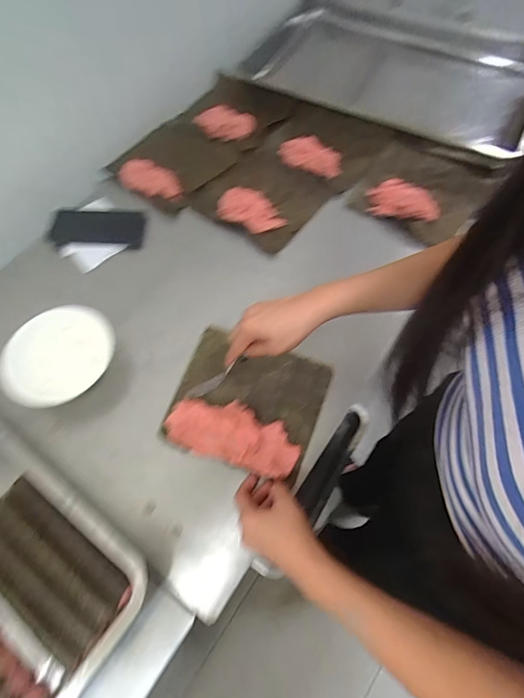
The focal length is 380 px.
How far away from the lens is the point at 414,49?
0.900 meters

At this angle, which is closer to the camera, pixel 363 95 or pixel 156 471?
pixel 156 471

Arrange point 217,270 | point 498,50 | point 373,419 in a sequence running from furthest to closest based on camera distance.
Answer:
point 498,50, point 373,419, point 217,270

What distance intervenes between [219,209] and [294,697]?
1.218 metres

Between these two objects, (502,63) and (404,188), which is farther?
(502,63)

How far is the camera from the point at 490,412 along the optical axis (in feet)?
0.642

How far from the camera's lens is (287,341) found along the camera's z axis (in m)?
0.426

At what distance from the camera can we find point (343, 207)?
0.679 m

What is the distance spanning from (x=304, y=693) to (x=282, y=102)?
55.94 inches

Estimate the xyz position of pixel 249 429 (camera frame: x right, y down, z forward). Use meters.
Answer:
(-0.016, 0.105, 0.485)

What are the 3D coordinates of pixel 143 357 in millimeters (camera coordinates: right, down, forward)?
(-180, 13, 565)

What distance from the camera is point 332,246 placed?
0.653 metres

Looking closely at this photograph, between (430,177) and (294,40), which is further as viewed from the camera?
(294,40)

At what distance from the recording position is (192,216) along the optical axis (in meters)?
0.672

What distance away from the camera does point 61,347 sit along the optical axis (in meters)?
0.525

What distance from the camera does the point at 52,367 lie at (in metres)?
0.512

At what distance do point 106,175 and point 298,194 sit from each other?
377 millimetres

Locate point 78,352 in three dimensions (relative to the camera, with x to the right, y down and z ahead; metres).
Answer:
(-0.258, 0.005, 0.523)

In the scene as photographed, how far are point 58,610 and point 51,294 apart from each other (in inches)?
17.76

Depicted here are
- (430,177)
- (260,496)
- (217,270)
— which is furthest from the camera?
(430,177)

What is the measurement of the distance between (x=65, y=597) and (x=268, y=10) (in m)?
1.149

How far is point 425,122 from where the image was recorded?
0.794m
